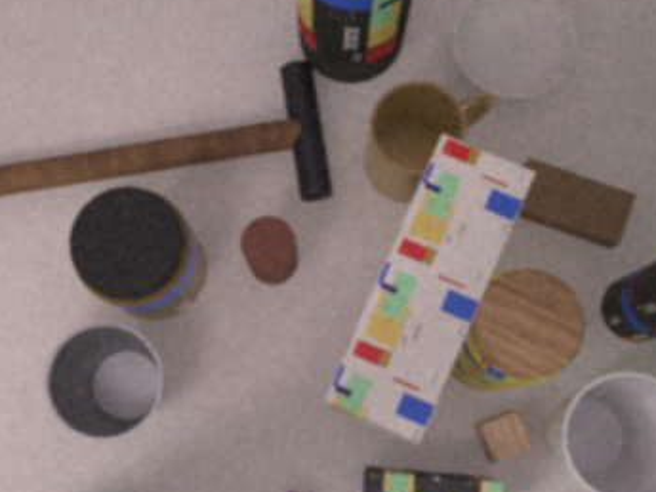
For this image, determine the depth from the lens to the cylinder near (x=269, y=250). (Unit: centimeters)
65cm

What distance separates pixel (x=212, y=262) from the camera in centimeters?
72cm

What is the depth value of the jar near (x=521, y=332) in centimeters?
56cm

